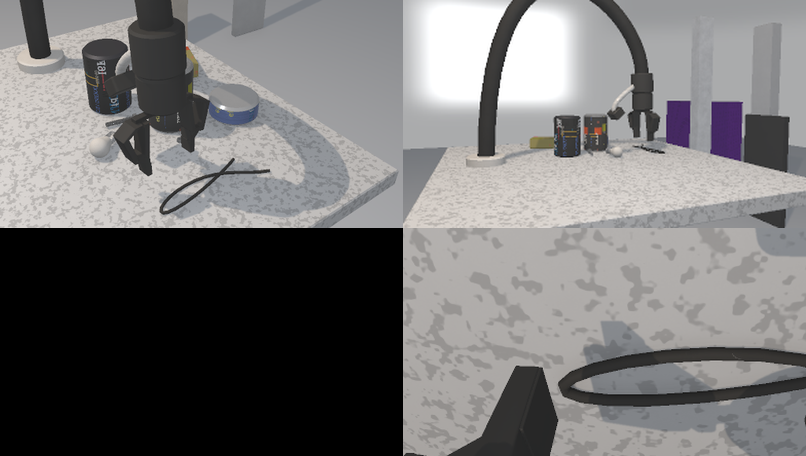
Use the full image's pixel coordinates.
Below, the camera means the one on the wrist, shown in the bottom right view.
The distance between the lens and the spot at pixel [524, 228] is twelve centimetres.
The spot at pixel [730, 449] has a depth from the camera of nineteen centimetres.
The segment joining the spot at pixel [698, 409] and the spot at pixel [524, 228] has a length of ten centimetres.
